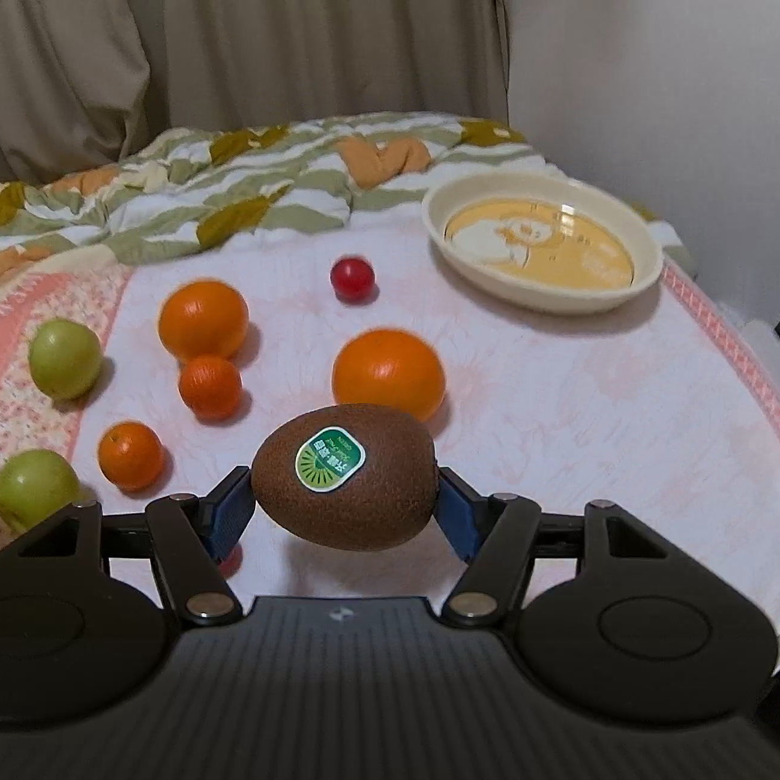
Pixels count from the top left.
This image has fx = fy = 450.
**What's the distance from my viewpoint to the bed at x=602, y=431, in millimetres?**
219 millimetres from the camera.

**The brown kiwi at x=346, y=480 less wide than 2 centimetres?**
no

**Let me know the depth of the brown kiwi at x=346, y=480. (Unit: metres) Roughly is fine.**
About 0.12 metres from the camera.

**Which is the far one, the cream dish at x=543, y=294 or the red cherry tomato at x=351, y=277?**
The red cherry tomato sits farther back.

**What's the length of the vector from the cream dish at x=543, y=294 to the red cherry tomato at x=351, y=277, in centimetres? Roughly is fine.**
That's roughly 13 centimetres.

